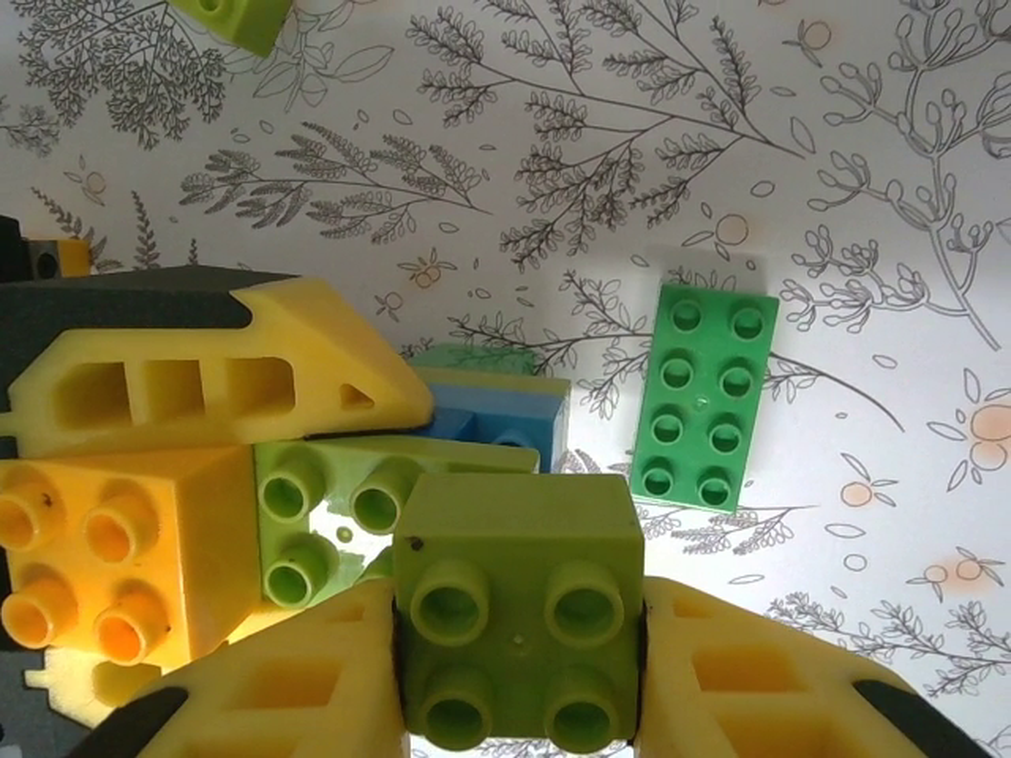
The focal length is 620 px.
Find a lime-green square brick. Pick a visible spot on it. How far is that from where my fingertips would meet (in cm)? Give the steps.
Where the fingertips would meet: at (517, 613), depth ~ 9.3 cm
Lime-green square brick: at (517, 569), depth ~ 7.6 cm
Ahead = object depth - fingertip depth = 7.6 - 9.3 = -1.7 cm
Right of the fingertips ~ 0.0 cm
Down from the fingertips ~ -1.2 cm
Distance = sqrt(ahead**2 + right**2 + down**2) = sqrt((-1.7)**2 + 0.0**2 + (-1.2)**2) = 2.1 cm
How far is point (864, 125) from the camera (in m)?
0.168
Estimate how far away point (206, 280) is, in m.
0.104
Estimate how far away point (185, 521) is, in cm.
8.9
